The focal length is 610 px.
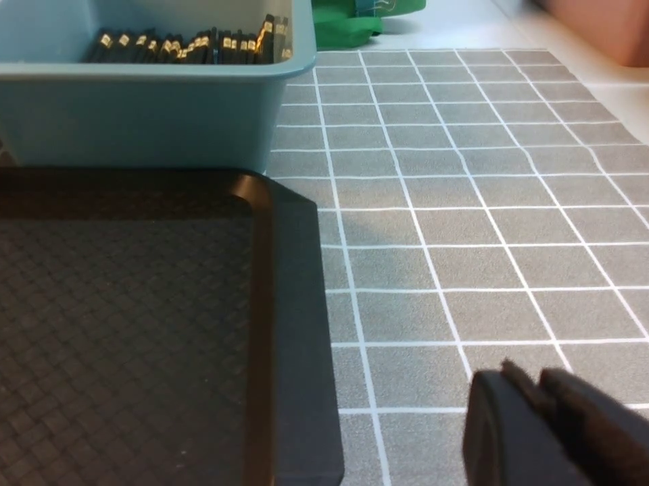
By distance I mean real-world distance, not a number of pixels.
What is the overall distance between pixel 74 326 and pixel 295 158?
20.7cm

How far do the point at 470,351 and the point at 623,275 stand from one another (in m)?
0.115

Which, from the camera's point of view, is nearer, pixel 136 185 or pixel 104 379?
pixel 104 379

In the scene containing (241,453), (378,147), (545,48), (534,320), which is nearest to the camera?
(241,453)

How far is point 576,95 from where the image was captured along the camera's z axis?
0.547 metres

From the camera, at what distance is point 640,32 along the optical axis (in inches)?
22.82

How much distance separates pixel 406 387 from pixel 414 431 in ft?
0.080

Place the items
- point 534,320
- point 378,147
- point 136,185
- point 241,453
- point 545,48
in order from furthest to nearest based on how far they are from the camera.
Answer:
point 545,48 → point 378,147 → point 136,185 → point 534,320 → point 241,453

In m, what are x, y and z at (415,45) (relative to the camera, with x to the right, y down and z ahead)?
(0.092, -0.200, 0.632)

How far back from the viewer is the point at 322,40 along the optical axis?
615mm

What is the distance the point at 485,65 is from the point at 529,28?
12.6cm

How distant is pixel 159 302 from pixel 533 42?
0.506 m

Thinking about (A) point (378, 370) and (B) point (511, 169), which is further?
(B) point (511, 169)

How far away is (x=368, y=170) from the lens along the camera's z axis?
43.9 centimetres

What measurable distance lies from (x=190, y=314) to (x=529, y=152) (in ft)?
0.948

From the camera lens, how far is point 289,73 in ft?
1.123

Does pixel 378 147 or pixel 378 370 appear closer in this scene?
pixel 378 370

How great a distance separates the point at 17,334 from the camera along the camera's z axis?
297 millimetres

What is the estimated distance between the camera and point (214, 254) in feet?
1.148

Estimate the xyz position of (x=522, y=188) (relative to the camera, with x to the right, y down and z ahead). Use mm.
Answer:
(135, -37, 426)

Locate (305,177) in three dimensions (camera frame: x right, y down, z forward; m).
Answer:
(-0.014, -0.046, 0.428)

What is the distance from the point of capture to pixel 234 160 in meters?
0.400

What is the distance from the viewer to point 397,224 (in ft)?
1.273
